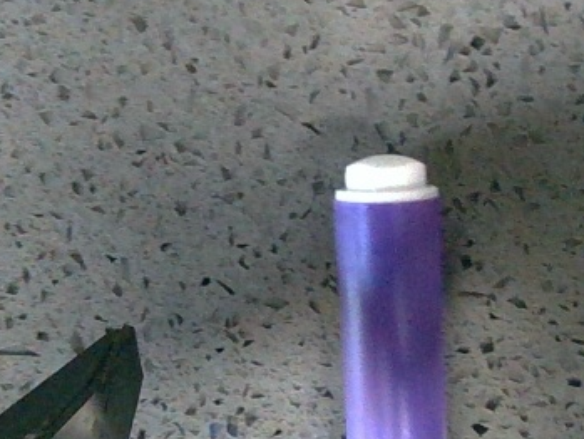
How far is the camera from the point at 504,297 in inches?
4.33

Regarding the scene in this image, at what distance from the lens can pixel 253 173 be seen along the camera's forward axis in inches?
4.53

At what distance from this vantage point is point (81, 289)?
122 millimetres

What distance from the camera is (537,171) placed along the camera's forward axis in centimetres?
10.7

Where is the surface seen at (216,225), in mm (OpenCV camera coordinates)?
(-13, 1, 117)

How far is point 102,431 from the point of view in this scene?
0.291 feet

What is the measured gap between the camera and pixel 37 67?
0.12 meters

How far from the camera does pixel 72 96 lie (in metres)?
0.12

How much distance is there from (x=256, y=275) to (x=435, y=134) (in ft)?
0.13

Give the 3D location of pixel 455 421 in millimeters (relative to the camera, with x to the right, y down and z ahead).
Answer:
(28, 35, 113)

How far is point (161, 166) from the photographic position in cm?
11.8

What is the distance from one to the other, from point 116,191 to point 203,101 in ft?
0.07

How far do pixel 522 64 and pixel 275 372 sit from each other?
0.07 meters

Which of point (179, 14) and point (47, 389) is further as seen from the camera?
point (179, 14)

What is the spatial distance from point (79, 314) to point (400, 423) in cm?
6.0

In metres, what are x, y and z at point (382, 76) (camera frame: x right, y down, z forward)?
(0.015, -0.024, 0.110)

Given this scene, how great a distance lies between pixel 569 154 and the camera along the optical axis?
106 mm

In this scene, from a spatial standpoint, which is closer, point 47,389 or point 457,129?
point 47,389

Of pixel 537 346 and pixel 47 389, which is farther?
pixel 537 346
